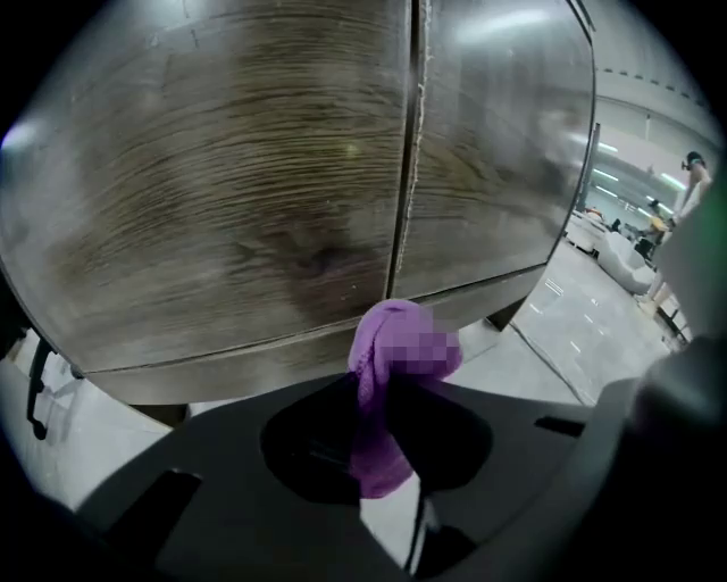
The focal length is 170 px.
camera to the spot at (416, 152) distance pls around 72 mm
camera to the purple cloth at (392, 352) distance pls around 94 mm
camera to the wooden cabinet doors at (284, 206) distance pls around 68 mm
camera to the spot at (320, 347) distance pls around 133 mm
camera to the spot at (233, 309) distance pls around 87 mm
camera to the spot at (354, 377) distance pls around 94 mm
